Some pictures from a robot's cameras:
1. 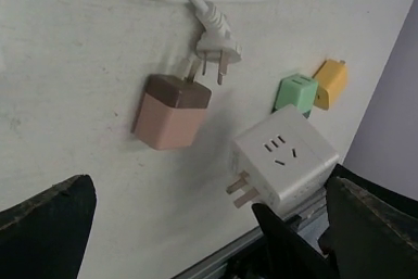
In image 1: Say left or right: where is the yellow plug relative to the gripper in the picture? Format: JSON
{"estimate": "right"}

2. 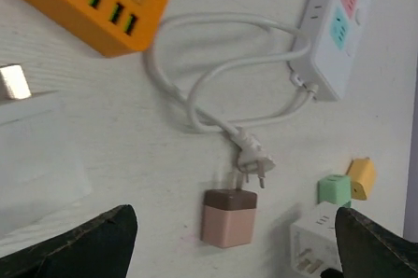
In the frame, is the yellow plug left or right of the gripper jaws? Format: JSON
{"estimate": "right"}

